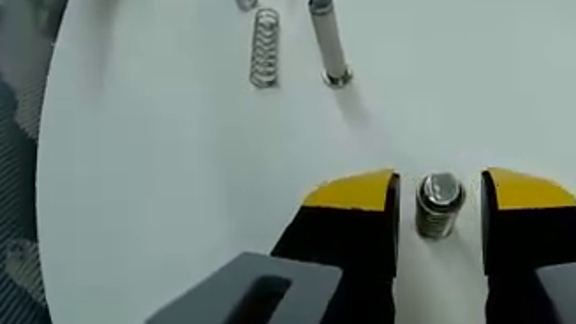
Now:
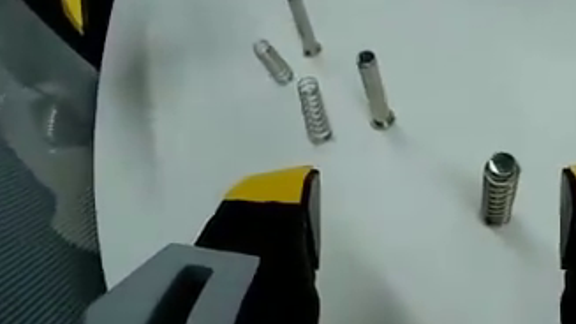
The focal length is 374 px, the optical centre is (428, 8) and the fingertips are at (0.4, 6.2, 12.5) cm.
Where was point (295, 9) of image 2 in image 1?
out of view
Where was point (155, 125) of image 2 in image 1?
[117, 31]
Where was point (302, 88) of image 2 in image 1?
[259, 20]
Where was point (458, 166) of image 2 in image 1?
[410, 145]
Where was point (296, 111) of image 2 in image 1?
[247, 45]
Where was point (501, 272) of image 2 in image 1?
[438, 285]
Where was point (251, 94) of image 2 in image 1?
[211, 15]
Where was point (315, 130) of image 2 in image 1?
[261, 72]
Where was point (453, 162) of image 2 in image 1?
[405, 145]
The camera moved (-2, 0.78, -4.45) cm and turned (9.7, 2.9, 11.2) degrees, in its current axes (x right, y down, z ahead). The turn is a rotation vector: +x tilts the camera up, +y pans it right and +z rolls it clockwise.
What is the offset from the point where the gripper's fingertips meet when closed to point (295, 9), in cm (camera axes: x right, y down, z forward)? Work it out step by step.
In image 1: out of view, so can't triangulate
Depth ≈ 27.6 cm
Right of the camera ≈ -10.3 cm
Down from the camera ≈ 0.1 cm
From the fingertips = (right, down, depth) − fingertips = (-10.3, 0.1, 27.6) − (0.4, 6.2, 12.5) = (-10.7, -6.1, 15.1) cm
If I closed now, would that point be between the fingertips? no
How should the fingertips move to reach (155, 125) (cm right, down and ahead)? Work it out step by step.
In image 1: (117, 31)
Lens distortion: too large to triangulate
Depth ≈ 23.6 cm
Right of the camera ≈ -22.4 cm
Down from the camera ≈ 9.7 cm
From the fingertips = (right, down, depth) − fingertips = (-22.4, 9.7, 23.6) − (0.4, 6.2, 12.5) = (-22.8, 3.5, 11.1) cm
If I closed now, would that point be between the fingertips? no
